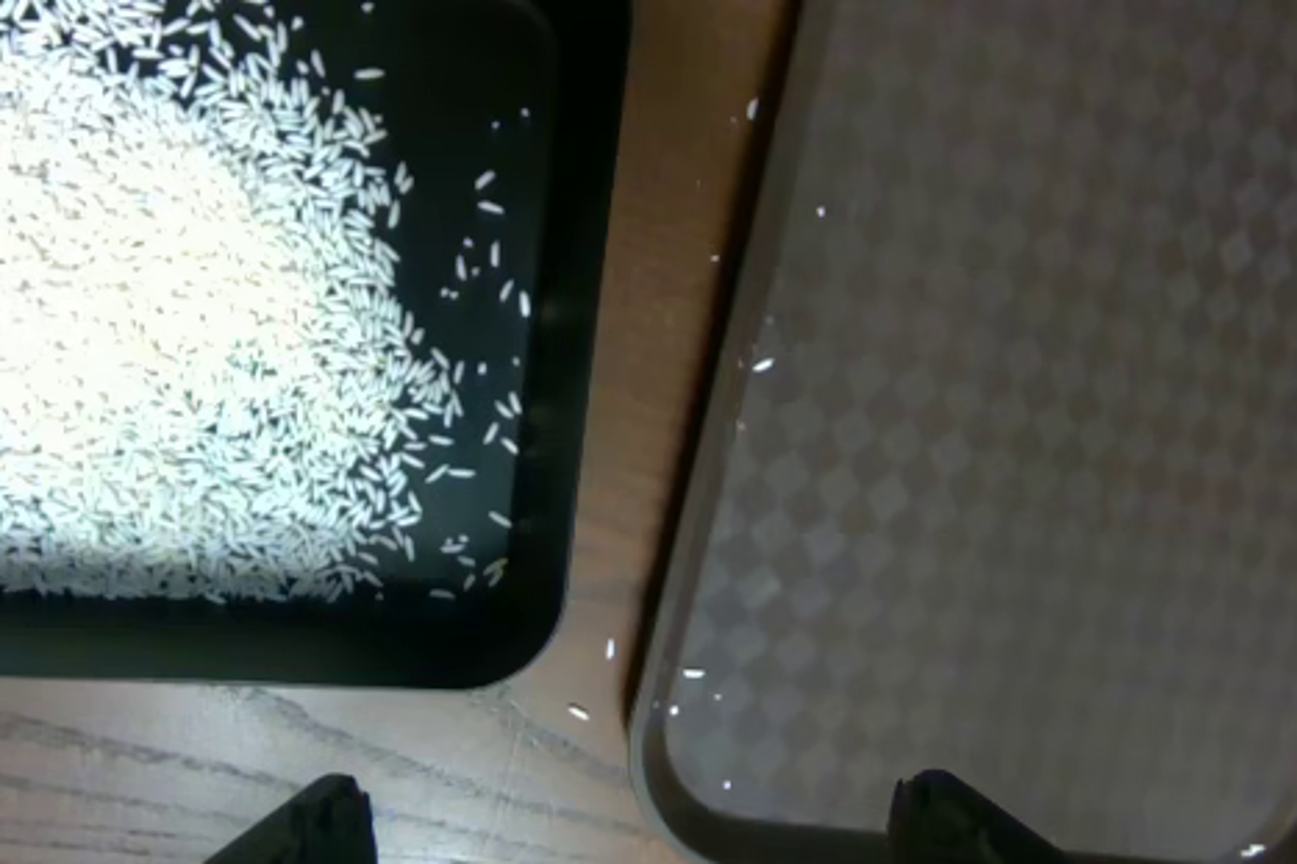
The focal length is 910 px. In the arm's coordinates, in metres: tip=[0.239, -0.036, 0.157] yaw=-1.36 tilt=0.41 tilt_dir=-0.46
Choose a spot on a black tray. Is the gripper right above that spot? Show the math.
Black tray: pixel (481, 59)
Spot straight below the gripper: (466, 543)
Error right in the picture: about 0.004 m
Error up in the picture: about 0.129 m
Picture right, in the arm's axes = (cos(yaw), sin(yaw)) = (cos(-1.36), sin(-1.36)) = (0.209, -0.978)
Picture up, in the arm's axes = (-sin(yaw), cos(yaw)) = (0.978, 0.209)
Move = error right * picture right + error up * picture up = 0.004 * (0.209, -0.978) + 0.129 * (0.978, 0.209) = (0.127, 0.023) m
New position = tip + move = (0.239, -0.036) + (0.127, 0.023) = (0.366, -0.013) m
Distance to move = sqrt(0.127^2 + 0.023^2) = 0.129 m
Lined up (within 0.02 m)? 0.129 >= 0.02, so no
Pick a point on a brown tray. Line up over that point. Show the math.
Brown tray: pixel (1078, 509)
Spot straight below the gripper: (466, 543)
Error right in the picture: about 0.203 m
Error up in the picture: about 0.006 m
Picture right, in the arm's axes = (cos(yaw), sin(yaw)) = (cos(-1.36), sin(-1.36)) = (0.209, -0.978)
Picture up, in the arm's axes = (-sin(yaw), cos(yaw)) = (0.978, 0.209)
Move = error right * picture right + error up * picture up = 0.203 * (0.209, -0.978) + 0.006 * (0.978, 0.209) = (0.048, -0.197) m
New position = tip + move = (0.239, -0.036) + (0.048, -0.197) = (0.287, -0.233) m
Distance to move = sqrt(0.048^2 + (-0.197)^2) = 0.203 m
Lined up already (within 0.02 m)? 0.203 >= 0.02, so no
